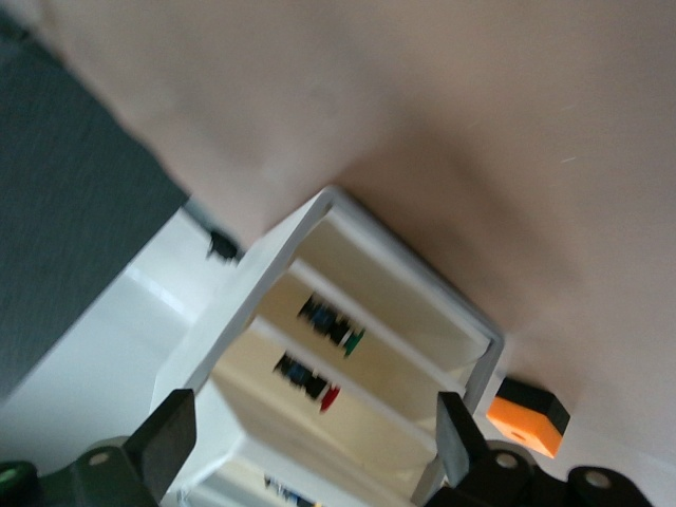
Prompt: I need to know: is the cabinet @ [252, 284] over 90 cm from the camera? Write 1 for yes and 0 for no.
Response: 0

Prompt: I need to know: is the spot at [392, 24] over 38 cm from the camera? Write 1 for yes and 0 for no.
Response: 0

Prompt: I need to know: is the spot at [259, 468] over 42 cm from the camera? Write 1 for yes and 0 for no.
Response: 0

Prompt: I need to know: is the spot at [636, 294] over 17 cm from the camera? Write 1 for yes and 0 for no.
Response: 1

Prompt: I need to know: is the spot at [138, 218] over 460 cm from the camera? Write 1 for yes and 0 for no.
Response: 0

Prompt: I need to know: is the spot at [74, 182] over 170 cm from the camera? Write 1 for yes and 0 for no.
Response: 1

